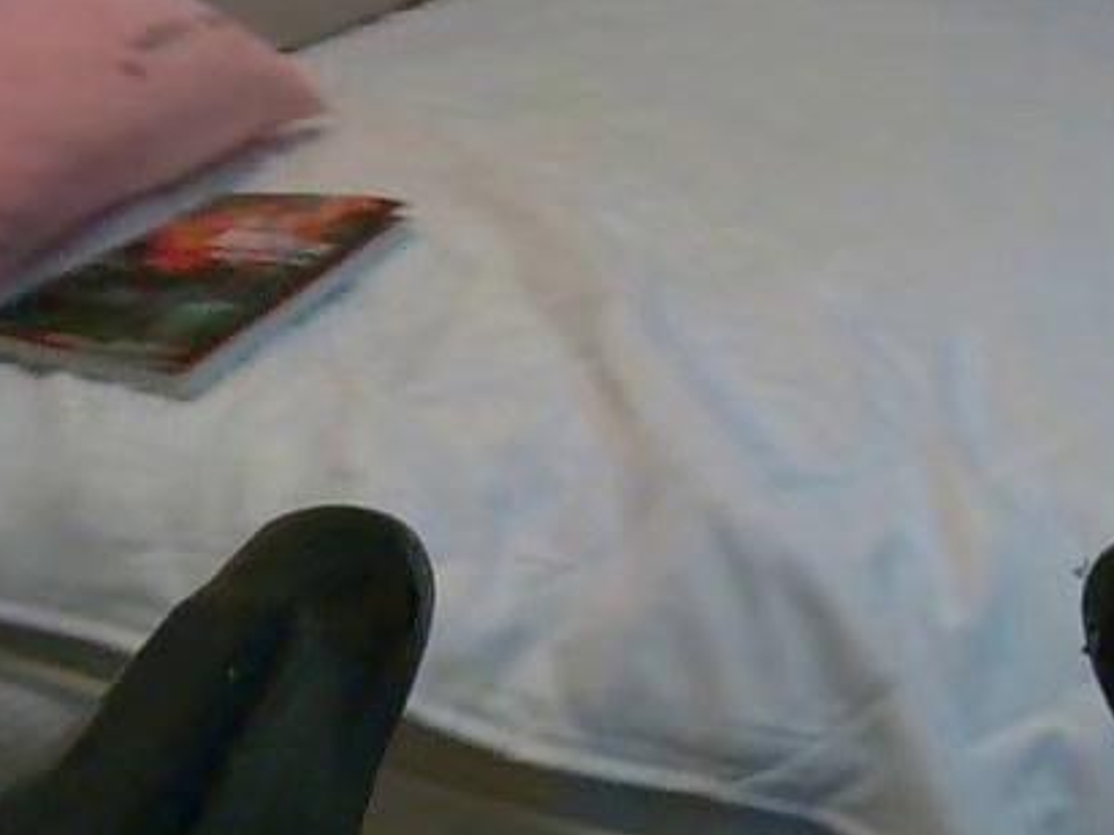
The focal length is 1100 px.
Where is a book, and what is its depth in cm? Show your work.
Position in the image: (174, 304)
Endpoints: (57, 367), (399, 204)
Span in the image = √((399 − 57)² + (367 − 204)²) = 379 px
Real span ≈ 21.2 cm
Distance = focal length × real span / span in the image = 1100 × 21.2 / 379 = 61.5 cm
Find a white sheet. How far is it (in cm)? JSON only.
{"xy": [809, 315], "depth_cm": 55.6}
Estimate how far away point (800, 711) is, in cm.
37.7
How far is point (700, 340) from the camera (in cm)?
53.5
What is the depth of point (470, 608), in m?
0.421
